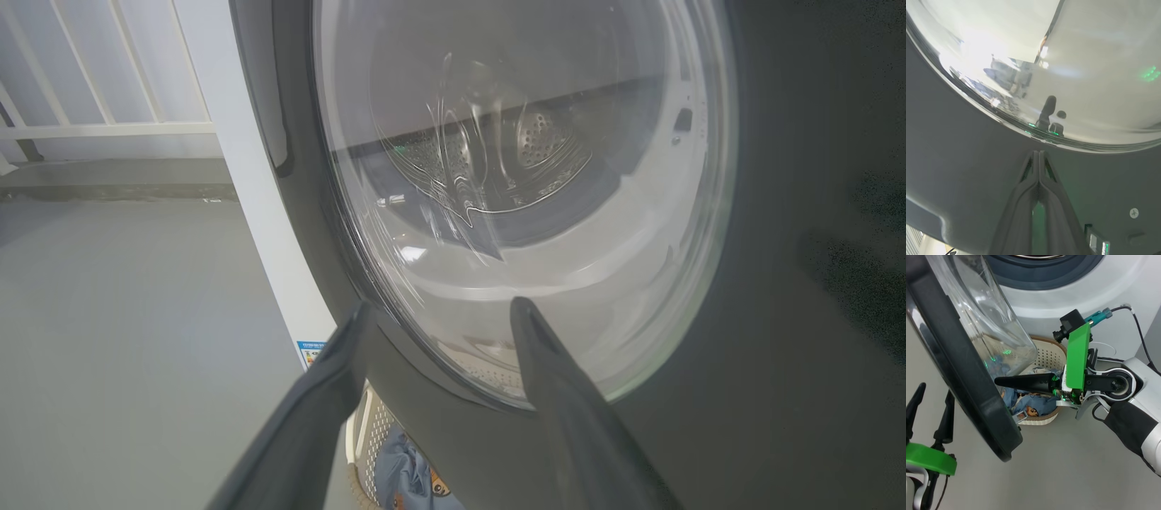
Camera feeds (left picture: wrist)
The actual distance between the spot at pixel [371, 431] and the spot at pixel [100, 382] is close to 542 mm.
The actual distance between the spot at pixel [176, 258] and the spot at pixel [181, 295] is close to 163 mm.
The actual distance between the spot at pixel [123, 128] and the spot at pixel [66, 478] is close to 1002 mm.
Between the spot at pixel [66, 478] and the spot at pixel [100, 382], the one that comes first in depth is the spot at pixel [66, 478].
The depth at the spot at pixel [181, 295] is 787 mm.
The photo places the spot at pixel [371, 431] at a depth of 452 mm.
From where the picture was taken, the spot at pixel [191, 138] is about 1105 mm away.
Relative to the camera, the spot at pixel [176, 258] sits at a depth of 892 mm.
